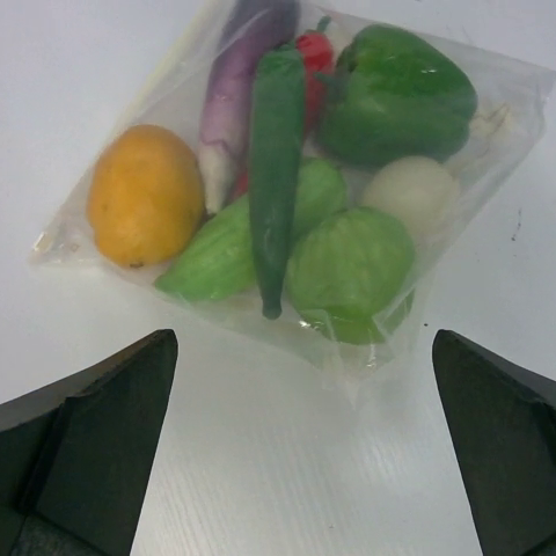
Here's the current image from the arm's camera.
Q: Ignoring horizontal offset, is the red chili at (315, 46) down or up from the bag at (377, 132) in the frame?
A: up
Q: In the camera image, which side of the yellow fruit at (145, 202) is the gripper on: left or right?
A: right
Q: Keeping the yellow fruit at (145, 202) where it is, which way must the long purple eggplant at (261, 23) be moved to reach it, right or left?
A: left
Q: If the robot picked up the bag at (377, 132), which horizontal direction would it need to carry it to reach the long purple eggplant at (261, 23)?
A: left
Q: In this wrist-camera shot, is the yellow fruit at (145, 202) to the right or the left of the red chili at (315, 46)?
A: left
Q: The yellow fruit at (145, 202) won't move. To reach it, does the long purple eggplant at (261, 23) go up or down in the image?
A: down
